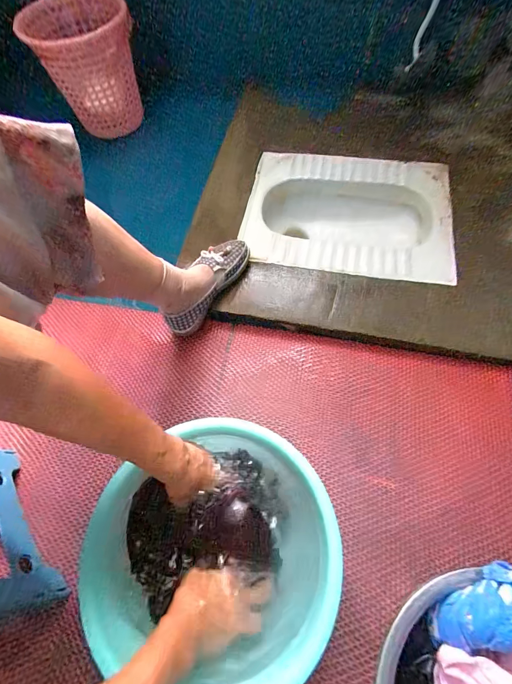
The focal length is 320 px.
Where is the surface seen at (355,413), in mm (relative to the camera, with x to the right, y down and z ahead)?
(190, 137, 616)

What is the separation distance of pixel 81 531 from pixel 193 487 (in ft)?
0.933

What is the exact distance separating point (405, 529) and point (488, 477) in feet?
0.582

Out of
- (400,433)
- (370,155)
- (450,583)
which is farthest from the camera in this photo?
(370,155)

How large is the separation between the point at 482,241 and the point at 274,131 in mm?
519

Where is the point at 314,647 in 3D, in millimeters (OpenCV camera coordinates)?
(68, 354, 374)

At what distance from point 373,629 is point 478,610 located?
16.5 cm

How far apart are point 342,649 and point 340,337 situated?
0.490 metres

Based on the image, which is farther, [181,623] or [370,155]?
[370,155]

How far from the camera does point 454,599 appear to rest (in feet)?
1.329

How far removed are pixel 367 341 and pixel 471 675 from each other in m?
0.472

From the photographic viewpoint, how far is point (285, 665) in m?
0.370

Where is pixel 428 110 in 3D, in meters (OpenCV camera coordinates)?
(0.369, -0.497, 0.692)

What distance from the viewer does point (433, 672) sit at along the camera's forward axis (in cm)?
40.0

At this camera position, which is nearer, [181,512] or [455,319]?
[181,512]

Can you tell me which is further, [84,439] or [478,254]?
[478,254]

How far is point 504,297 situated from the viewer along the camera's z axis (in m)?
0.639

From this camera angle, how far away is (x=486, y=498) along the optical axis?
54.4cm

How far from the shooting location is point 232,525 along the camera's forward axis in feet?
1.472

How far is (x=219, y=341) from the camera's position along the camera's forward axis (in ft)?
2.269

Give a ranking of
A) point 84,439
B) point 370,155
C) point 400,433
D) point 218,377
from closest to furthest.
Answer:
1. point 84,439
2. point 400,433
3. point 218,377
4. point 370,155

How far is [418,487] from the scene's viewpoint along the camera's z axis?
1.822 feet

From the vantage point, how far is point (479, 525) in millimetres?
523
